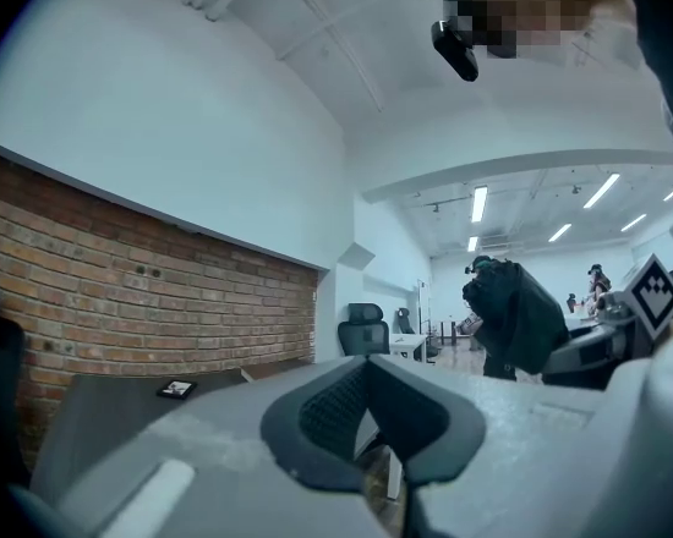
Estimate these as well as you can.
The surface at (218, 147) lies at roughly 0.8 m from the camera.
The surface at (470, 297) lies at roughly 0.2 m from the camera.
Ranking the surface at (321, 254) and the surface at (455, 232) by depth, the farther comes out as the surface at (455, 232).
